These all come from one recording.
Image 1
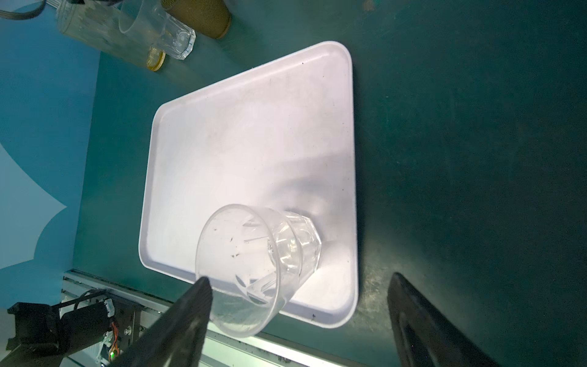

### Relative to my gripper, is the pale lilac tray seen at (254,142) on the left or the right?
Left.

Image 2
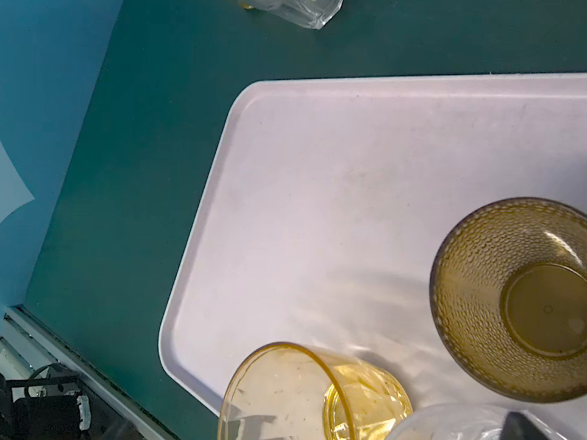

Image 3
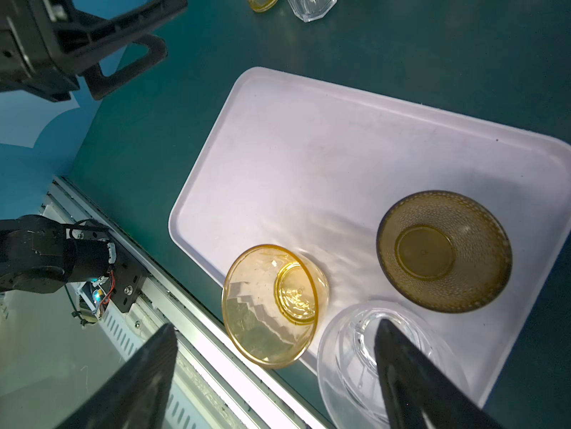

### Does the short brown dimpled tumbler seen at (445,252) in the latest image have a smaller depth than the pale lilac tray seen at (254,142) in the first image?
Yes.

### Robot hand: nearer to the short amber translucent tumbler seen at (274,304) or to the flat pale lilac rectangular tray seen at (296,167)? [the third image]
The short amber translucent tumbler.

